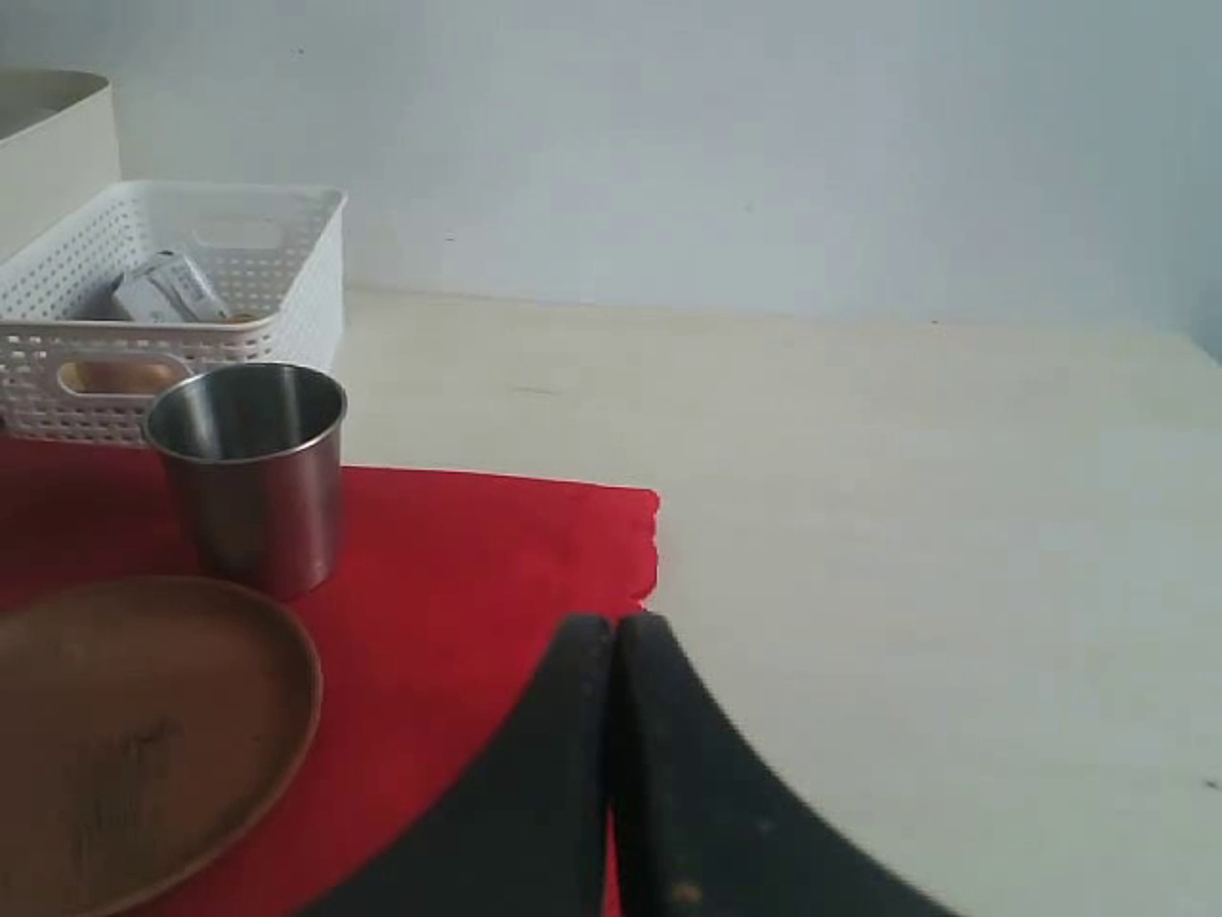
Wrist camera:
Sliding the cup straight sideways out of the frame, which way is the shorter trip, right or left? left
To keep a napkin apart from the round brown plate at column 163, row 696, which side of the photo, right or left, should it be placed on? right
